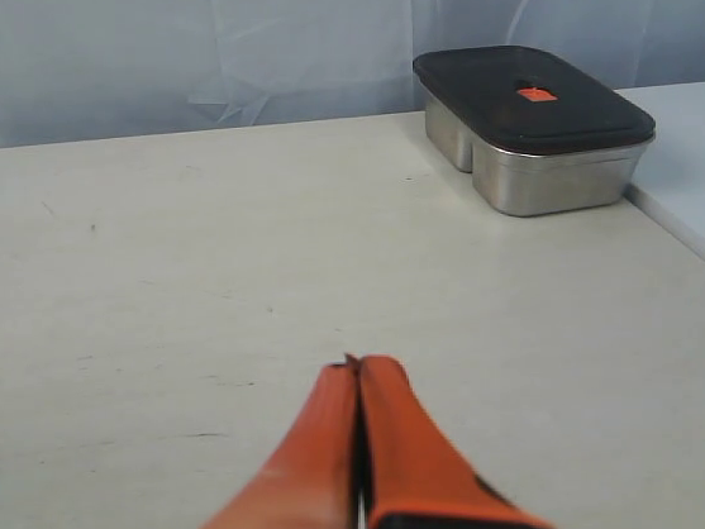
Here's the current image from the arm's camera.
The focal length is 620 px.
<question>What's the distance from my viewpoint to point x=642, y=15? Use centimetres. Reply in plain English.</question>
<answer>The camera is separated from point x=642, y=15 by 74.2 cm.</answer>
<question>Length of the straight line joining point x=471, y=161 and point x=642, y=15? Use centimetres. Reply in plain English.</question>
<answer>Measured point to point, point x=471, y=161 and point x=642, y=15 are 36.8 cm apart.</answer>
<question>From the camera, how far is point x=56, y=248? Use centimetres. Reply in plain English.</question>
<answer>From the lens, point x=56, y=248 is about 47.7 cm away.</answer>
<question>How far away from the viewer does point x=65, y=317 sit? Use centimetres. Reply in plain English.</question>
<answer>Along the camera's viewing axis, point x=65, y=317 is 41.3 cm out.</answer>
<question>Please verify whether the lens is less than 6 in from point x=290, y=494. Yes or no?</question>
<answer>yes</answer>
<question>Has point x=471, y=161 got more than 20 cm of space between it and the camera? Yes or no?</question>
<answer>yes</answer>
